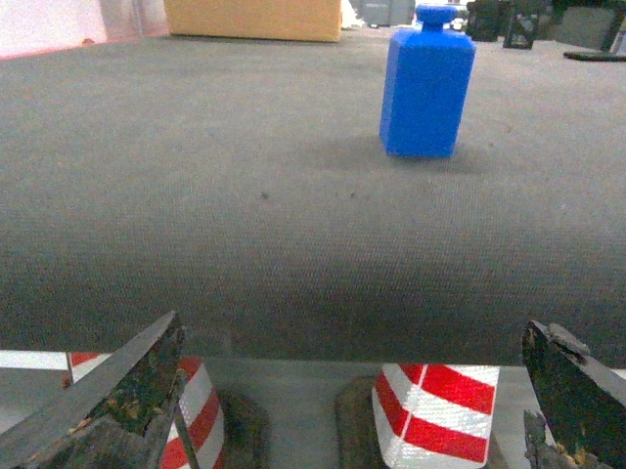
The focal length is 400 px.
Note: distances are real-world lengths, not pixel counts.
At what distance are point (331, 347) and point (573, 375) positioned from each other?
0.126m

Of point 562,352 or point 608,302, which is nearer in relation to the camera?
point 562,352

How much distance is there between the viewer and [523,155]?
0.915ft

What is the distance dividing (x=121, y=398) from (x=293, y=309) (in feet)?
0.388

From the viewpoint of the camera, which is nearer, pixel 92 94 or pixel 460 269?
pixel 460 269

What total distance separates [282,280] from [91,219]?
10.1 cm

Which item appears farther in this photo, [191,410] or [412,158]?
[191,410]

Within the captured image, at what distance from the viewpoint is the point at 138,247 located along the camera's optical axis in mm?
188

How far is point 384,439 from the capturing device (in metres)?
0.772

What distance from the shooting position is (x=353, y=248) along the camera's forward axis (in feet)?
0.606

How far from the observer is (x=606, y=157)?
0.281m

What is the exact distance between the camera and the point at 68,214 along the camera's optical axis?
0.197m

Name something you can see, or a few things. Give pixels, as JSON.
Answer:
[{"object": "cardboard box", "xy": [252, 18]}]

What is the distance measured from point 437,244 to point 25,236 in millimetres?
195

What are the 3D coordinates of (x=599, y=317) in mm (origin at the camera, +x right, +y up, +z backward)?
(131, -35, -187)

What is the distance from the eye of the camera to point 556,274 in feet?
0.605

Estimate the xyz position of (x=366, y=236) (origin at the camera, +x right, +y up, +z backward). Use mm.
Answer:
(20, 3, -185)

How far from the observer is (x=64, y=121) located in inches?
12.55
